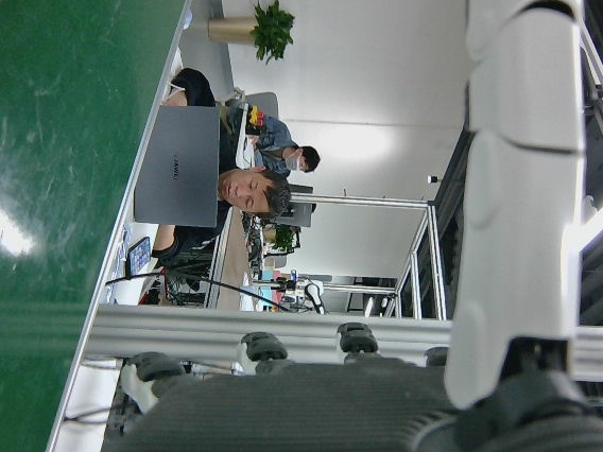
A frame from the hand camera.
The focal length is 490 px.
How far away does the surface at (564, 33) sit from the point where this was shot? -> 75 millimetres
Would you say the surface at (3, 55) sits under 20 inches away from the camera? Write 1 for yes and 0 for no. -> 1
